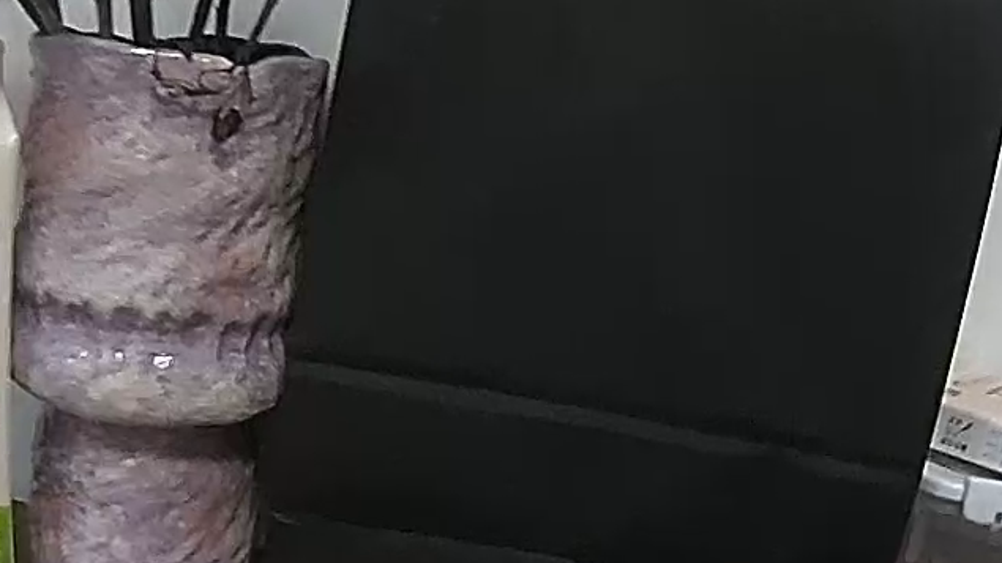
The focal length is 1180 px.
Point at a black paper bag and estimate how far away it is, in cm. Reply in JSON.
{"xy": [647, 204], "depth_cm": 43.5}
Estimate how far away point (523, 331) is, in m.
0.45
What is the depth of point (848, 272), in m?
0.43
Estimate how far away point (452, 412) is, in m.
0.46
